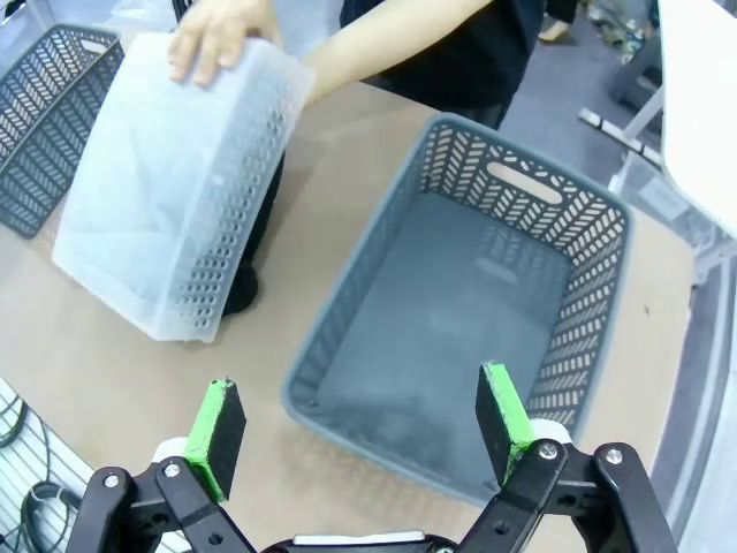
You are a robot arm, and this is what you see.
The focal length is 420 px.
Prompt: From the camera, how far is the spot at pixel (582, 288) in mm? No need to be exact.
Response: Its depth is about 397mm.

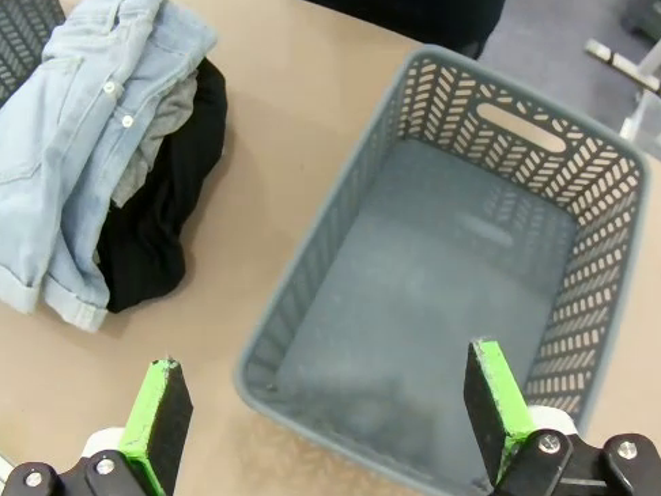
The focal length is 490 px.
Prompt: From the camera, how far is the spot at pixel (638, 379) in mm? No need to be exact.
Response: Its depth is about 407mm.

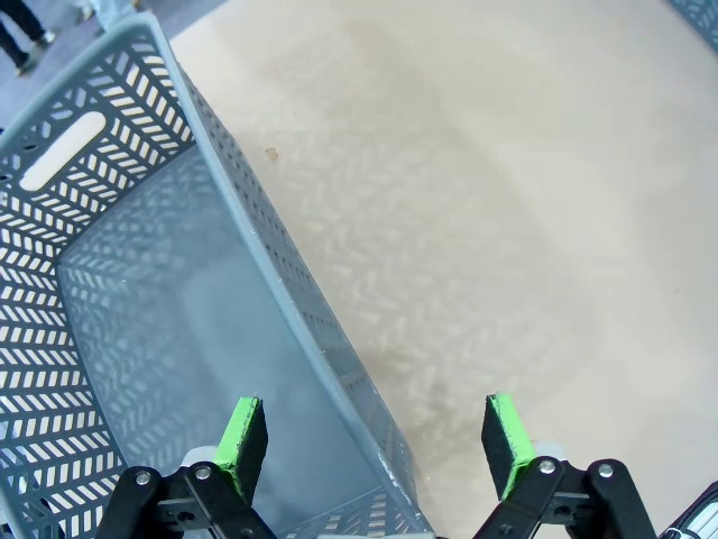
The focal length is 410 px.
Prompt: From the camera, how far is the spot at pixel (513, 519) in mm? No need to be exact.
Response: Its depth is about 70mm.

